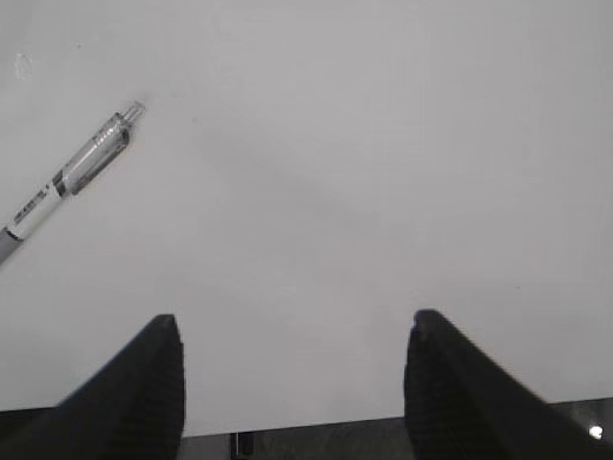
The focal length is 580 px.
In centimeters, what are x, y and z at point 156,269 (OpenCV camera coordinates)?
(-8.5, 2.2, 32.6)

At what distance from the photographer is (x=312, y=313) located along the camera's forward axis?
339 mm

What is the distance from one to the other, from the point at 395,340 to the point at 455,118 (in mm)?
135

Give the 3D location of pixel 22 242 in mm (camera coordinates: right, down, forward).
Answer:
(-153, 7, 312)

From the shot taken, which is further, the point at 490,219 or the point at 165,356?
the point at 490,219

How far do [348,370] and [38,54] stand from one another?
0.247 m

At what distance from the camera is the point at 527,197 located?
13.61 inches

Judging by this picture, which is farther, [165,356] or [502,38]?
[502,38]

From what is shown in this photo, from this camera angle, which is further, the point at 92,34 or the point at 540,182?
the point at 540,182

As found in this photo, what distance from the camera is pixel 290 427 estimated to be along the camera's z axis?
1.138ft

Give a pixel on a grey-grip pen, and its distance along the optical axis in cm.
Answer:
[43,204], 30.6 cm

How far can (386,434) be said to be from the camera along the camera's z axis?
44.28 inches

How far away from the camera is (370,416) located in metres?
0.351

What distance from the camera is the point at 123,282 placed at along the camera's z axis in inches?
12.78

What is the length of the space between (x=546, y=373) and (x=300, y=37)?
0.816 ft

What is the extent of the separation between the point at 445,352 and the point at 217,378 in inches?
10.15

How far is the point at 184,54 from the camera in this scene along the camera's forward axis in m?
0.315

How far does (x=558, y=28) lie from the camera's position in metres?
0.336
